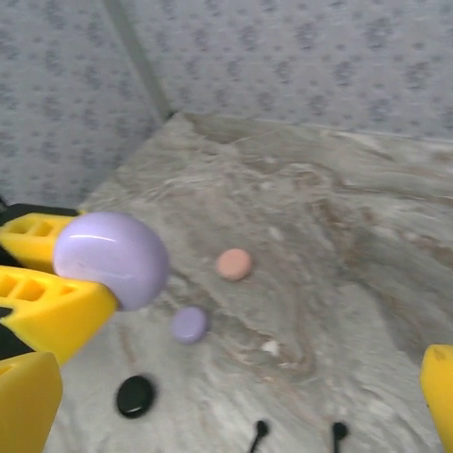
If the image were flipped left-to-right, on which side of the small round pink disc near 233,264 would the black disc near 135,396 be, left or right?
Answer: right
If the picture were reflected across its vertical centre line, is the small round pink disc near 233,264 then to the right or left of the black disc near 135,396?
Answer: left
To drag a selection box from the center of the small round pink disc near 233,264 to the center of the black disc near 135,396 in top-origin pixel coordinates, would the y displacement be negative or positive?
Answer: positive
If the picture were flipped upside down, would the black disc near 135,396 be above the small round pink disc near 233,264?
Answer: yes
